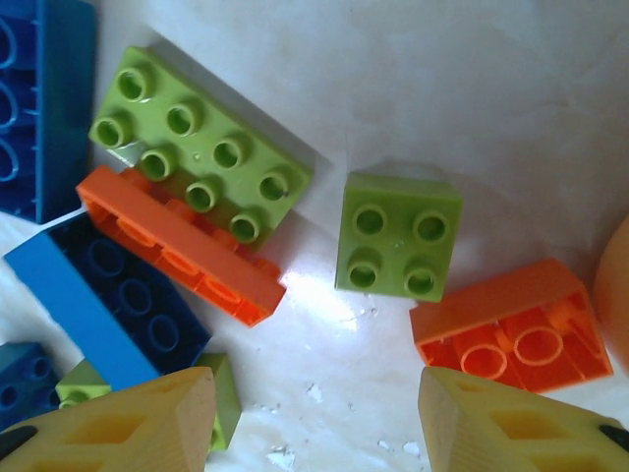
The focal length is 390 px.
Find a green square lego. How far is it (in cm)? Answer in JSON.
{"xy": [398, 237], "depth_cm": 10.7}
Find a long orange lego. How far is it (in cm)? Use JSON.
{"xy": [178, 247], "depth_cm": 10.6}
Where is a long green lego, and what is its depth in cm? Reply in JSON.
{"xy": [198, 147], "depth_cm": 11.4}
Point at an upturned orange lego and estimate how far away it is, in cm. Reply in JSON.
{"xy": [511, 325], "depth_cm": 11.1}
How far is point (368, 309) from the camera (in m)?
0.138
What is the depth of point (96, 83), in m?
0.120
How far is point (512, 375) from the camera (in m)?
0.116
